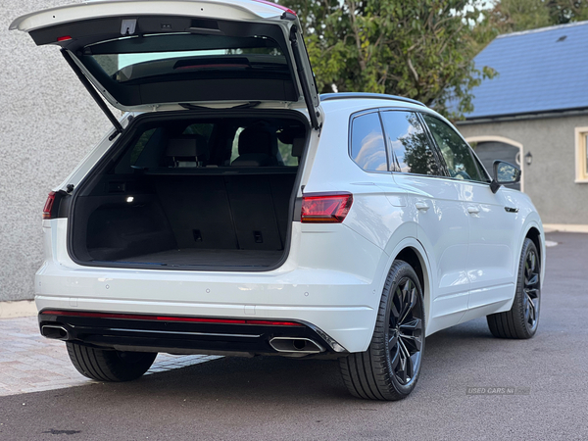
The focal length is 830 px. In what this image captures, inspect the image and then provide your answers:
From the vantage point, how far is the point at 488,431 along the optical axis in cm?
422

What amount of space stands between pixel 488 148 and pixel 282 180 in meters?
23.0

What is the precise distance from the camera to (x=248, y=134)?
5703 mm

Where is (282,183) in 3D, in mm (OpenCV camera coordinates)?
(-75, -246, 5539)

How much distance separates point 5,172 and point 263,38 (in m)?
4.78

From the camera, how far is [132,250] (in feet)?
17.4

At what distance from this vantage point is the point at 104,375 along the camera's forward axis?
17.5 feet

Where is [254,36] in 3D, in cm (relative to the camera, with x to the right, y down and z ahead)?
(-19, -90, 407)

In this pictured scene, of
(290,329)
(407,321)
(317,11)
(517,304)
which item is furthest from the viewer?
(317,11)

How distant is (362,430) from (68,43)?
2.58m

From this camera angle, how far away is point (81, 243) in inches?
187

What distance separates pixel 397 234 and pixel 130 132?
1.79m

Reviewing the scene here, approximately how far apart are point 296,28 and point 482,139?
2415 centimetres

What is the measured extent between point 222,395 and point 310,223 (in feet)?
4.79

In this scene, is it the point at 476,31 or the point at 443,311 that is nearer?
the point at 443,311

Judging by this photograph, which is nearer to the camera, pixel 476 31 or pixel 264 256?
pixel 264 256

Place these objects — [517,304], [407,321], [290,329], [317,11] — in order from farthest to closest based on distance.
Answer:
1. [317,11]
2. [517,304]
3. [407,321]
4. [290,329]

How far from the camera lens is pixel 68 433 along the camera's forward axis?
4.26m

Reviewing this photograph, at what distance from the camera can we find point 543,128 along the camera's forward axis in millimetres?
25875

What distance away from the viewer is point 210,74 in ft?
15.8

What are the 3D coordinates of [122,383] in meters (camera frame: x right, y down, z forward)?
(-1.13, 1.07, 5.44)

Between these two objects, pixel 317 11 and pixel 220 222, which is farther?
pixel 317 11

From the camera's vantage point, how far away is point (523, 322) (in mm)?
6898
